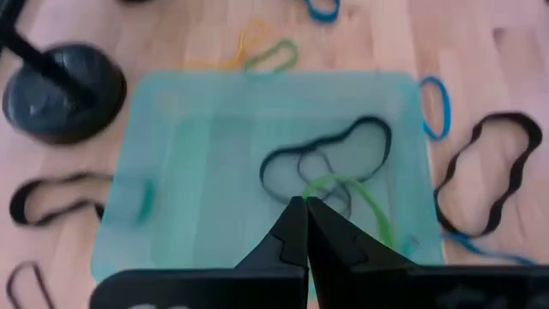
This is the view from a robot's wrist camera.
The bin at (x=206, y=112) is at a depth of 32cm.
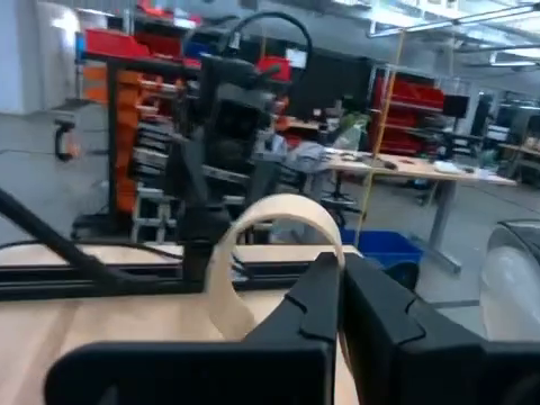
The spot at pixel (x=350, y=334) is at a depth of 9cm.
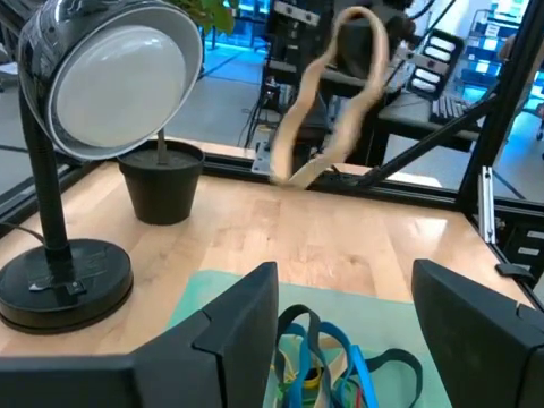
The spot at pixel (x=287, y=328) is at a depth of 38cm.
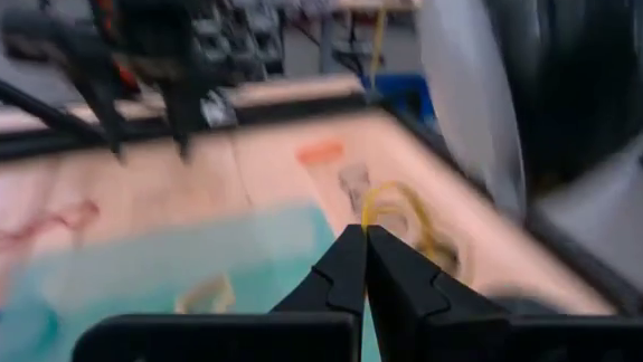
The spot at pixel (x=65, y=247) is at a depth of 39cm.
